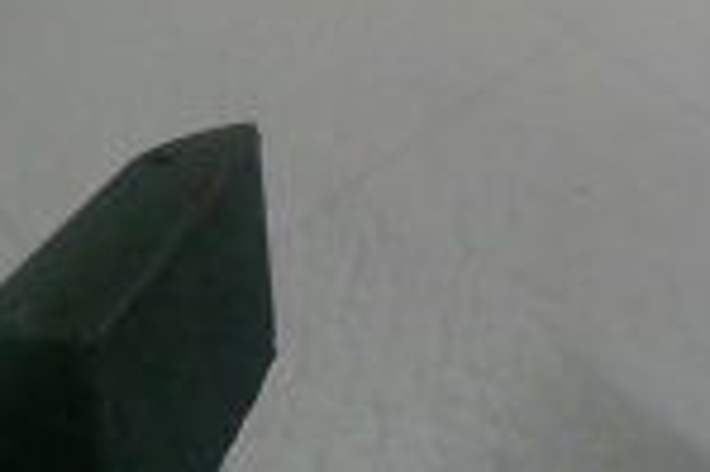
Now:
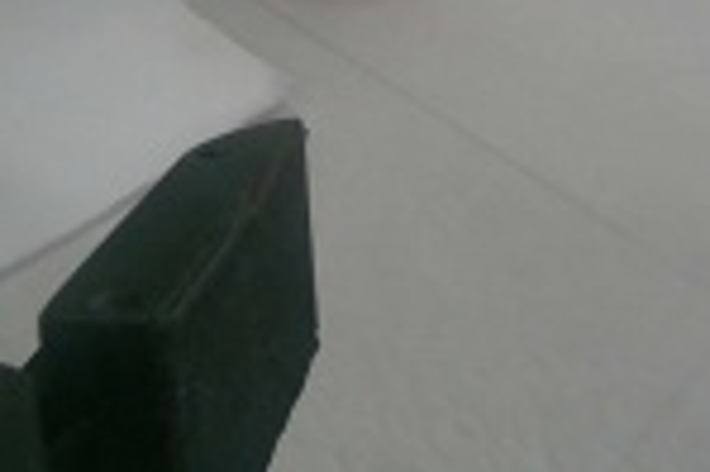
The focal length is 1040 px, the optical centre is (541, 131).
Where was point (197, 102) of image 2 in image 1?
out of view
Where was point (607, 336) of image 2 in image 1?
[427, 34]
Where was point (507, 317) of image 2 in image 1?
[327, 11]
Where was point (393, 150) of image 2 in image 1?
out of view
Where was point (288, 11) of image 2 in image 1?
out of view
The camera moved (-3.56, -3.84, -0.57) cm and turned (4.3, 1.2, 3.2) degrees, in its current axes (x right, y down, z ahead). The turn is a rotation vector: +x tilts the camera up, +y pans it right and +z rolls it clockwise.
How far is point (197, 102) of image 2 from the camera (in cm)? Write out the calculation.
Same point in image 1: out of view, so can't triangulate
Estimated depth ≈ 21.7 cm
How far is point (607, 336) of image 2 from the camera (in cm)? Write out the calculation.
Same point in image 1: (427, 34)
Lens distortion: small
Corrected for the turn = (427, 34) rotated by (-4.3, -1.2, -3.2) degrees = (402, 119)
Parallax in y = 119 - 336 = -217 px
Pixels from centre = 119 - 131 = -12 px
Depth = (focal length * move down - pixels from centre * move ahead) / parallax = (1040 * (-3.84) - (-12) * (-0.57)) / (-217) = (-3993.6 - 6.84) / (-217) = -4000.44 / (-217) = 18.4 cm
